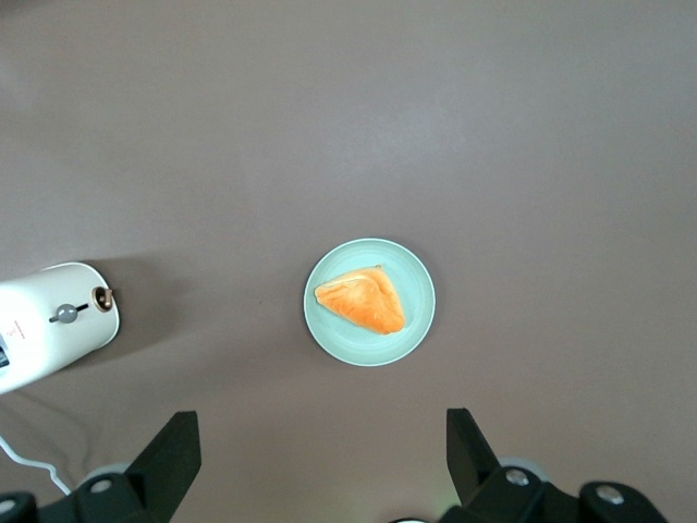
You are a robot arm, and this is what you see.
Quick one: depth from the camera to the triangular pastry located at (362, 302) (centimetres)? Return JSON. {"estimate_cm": 61.4}
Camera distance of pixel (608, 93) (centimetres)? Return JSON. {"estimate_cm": 62.6}
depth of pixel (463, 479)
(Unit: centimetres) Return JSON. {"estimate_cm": 12.0}
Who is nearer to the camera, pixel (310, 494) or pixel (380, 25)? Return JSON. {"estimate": "pixel (380, 25)"}
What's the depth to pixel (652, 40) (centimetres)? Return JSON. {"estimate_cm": 61.8}
